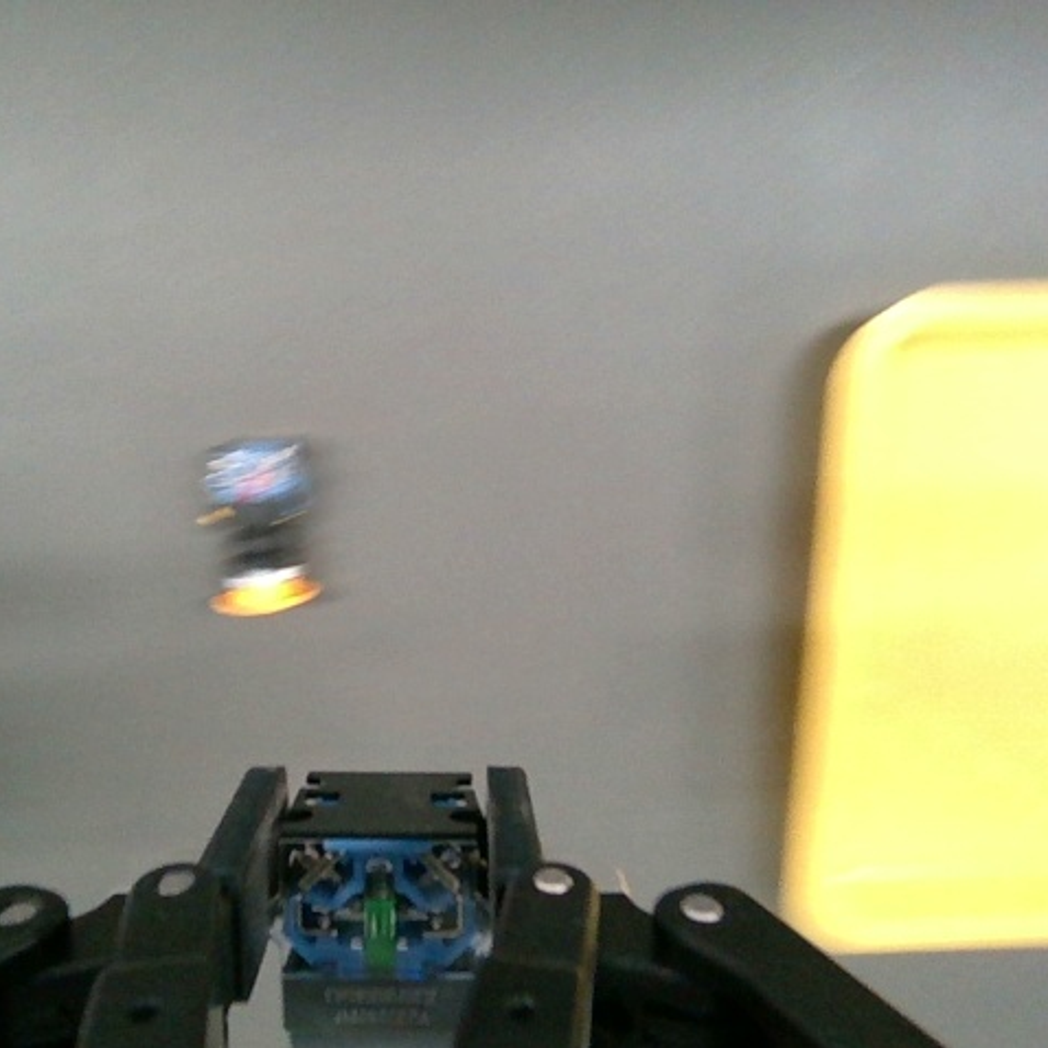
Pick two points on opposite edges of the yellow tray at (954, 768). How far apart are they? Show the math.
True size ≈ 33.7 cm
Opposite edges: (950, 288), (950, 946)
Size in pixels = 946 − 288 = 658 px
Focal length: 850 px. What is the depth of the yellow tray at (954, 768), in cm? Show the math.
Distance from the camera = focal length × true size / size in pixels = 850 × 33.7 / 658 = 43.5 cm
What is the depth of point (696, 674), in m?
0.428
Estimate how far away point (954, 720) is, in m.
0.436
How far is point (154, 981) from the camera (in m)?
0.091
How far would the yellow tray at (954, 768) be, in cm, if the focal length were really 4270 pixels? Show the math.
Distance from the camera = focal length × true size / size in pixels = 4270 × 33.7 / 658 = 218.7 cm
